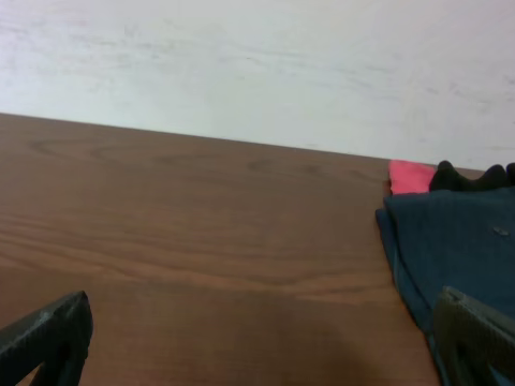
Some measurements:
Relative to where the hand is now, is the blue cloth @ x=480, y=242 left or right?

right

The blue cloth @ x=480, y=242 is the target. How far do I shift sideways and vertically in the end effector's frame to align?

224 millimeters to the right and 122 millimeters down

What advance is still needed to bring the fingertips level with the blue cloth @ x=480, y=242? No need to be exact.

228 millimeters

